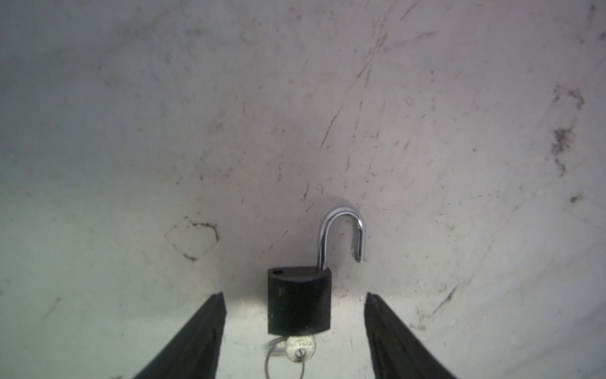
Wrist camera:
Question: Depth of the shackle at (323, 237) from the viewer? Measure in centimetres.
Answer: 11.4 centimetres.

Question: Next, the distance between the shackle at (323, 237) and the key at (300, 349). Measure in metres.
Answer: 0.060 metres.

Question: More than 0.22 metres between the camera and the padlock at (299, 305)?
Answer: No.

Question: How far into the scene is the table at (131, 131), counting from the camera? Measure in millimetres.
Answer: 98 millimetres.

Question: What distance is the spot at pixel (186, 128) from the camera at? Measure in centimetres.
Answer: 10.1 centimetres.

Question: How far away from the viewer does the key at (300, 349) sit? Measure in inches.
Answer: 4.6 inches.

